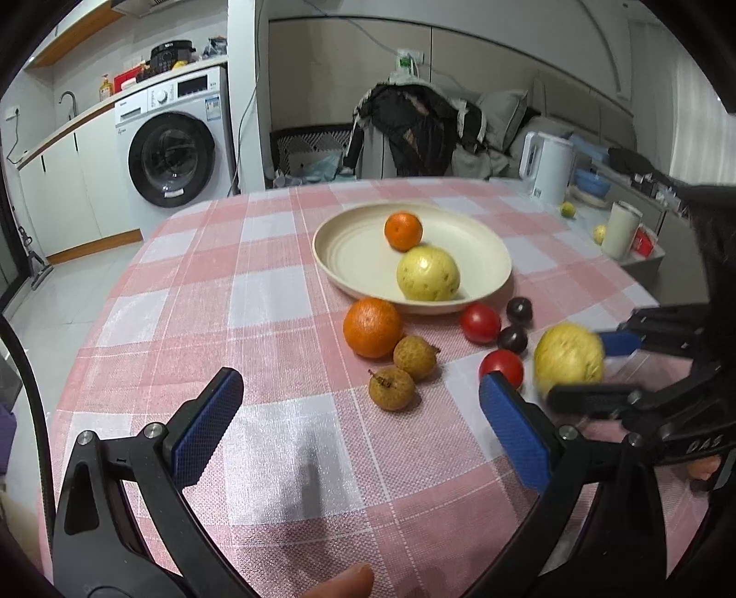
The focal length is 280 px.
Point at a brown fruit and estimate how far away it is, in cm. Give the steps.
Position in the image: (392, 387)
Edges: (368, 388), (415, 388)
Size in pixels = 415 - 368 = 47 px
Real size ≈ 2.7 cm
Distance = focal length · real size / size in pixels = 280 · 2.7 / 47 = 16.1 cm
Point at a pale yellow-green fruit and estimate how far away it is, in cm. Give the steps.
Position in the image: (428, 275)
Edges: (396, 273), (459, 273)
Size in pixels = 459 - 396 = 63 px
Real size ≈ 4.8 cm
Distance = focal length · real size / size in pixels = 280 · 4.8 / 63 = 21.3 cm
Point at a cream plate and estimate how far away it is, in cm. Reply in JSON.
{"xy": [351, 248], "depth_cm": 30.6}
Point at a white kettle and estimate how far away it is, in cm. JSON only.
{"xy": [548, 156], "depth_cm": 68.8}
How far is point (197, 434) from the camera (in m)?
0.070
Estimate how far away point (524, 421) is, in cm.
7.3
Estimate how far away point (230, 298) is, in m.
0.247
